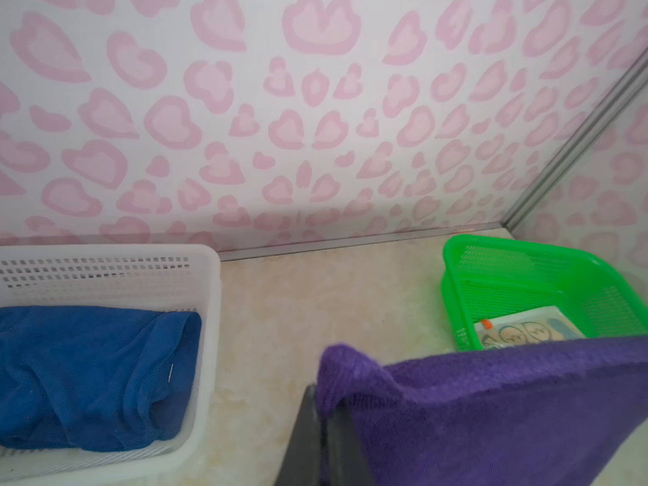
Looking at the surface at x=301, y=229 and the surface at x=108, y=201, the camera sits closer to the surface at x=108, y=201.
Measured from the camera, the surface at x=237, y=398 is 41 cm away.
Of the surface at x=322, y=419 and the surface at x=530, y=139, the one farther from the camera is the surface at x=530, y=139.
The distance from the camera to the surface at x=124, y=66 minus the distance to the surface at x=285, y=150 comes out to -14 cm.
